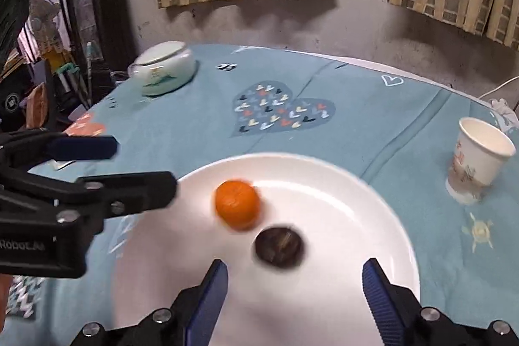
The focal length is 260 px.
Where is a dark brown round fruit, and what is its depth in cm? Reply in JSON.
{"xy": [280, 246], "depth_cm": 21.2}
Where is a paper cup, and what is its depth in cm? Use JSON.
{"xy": [484, 149], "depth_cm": 20.6}
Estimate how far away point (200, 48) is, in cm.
56.9
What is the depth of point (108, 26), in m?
0.94
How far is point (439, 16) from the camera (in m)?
0.55
